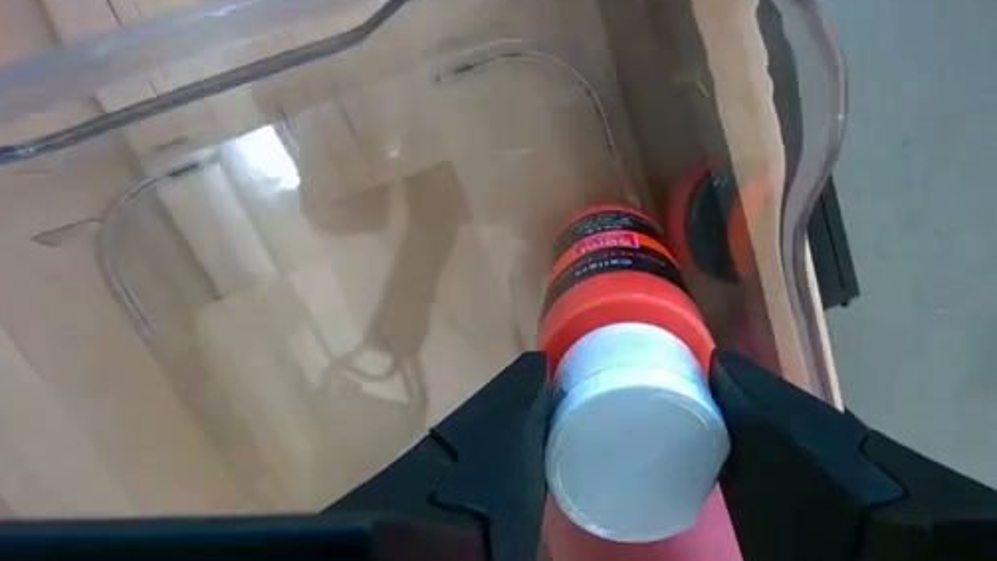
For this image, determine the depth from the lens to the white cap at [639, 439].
About 9.0 centimetres.
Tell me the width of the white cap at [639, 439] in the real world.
About 2.5 centimetres.
